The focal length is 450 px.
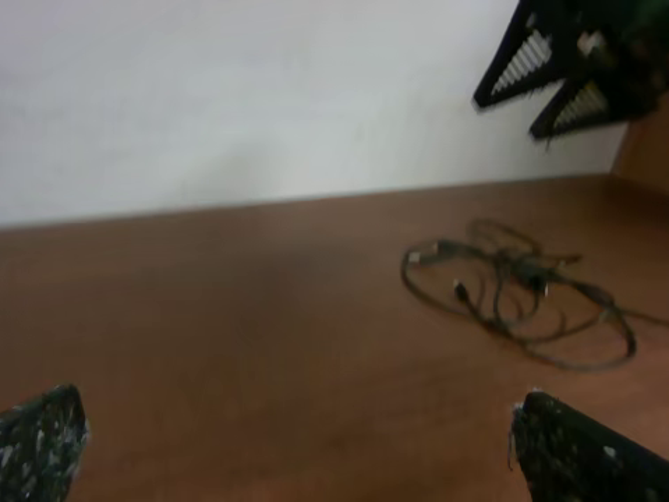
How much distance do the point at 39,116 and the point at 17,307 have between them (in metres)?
0.23

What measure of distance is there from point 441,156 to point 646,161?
19.71 inches

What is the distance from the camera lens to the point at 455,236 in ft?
2.08

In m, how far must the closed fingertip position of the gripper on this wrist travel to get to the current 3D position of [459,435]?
0.27

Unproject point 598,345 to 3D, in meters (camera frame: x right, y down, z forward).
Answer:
(0.253, 0.090, 0.445)

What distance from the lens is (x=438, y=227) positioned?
0.65m

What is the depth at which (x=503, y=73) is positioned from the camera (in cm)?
32.0

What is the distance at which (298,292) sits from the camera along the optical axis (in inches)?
18.46

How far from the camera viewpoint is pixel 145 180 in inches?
22.64

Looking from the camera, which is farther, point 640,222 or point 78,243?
point 640,222

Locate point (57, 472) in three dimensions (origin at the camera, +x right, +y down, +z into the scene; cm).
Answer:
(-5.2, 4.2, 8.1)

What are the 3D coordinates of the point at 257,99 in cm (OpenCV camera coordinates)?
(-10.4, -20.2, 59.8)

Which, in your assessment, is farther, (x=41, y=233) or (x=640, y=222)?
(x=640, y=222)

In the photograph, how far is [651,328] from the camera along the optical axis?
483 mm

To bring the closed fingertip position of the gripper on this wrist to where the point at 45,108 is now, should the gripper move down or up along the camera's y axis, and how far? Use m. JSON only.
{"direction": "up", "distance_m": 0.195}

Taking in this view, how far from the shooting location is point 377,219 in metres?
0.66

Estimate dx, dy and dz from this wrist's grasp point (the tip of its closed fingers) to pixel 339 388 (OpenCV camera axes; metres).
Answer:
(0.009, 0.073, 0.259)

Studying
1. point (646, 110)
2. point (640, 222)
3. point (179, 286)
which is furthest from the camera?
point (640, 222)

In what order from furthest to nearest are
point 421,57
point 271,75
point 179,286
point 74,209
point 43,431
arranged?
point 421,57 > point 271,75 > point 74,209 > point 179,286 > point 43,431

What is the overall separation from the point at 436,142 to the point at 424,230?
207 millimetres

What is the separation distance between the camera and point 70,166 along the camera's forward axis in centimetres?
52.6

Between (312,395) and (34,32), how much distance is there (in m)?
0.46

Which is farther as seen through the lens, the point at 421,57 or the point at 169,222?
the point at 421,57

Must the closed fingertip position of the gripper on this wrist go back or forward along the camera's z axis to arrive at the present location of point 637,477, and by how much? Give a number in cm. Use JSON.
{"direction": "back", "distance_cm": 2.8}

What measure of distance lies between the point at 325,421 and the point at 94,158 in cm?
42.7

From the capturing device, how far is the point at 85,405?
309 millimetres

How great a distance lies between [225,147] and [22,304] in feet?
1.03
